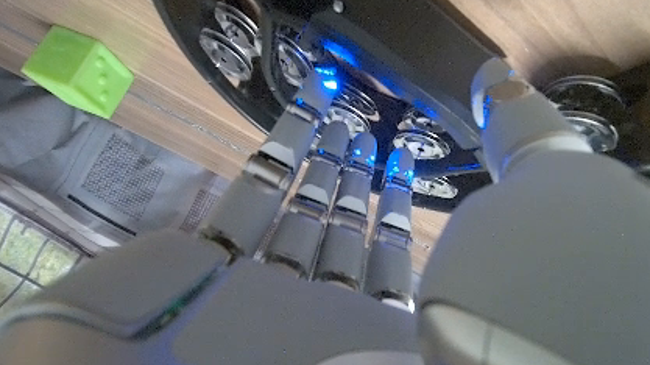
Q: Is the tambourine at (393,24) less than 20 centimetres out from the lens? Return a boolean.
A: True
Q: Please compute the straight-line distance between the surface at (430,30) and the tambourine at (393,24). Roughly is fine. Write numbers in words.
A: Two centimetres
Q: what depth is the surface at (201,56) at
Roughly is fine. Write numbers in words.
A: Twenty centimetres
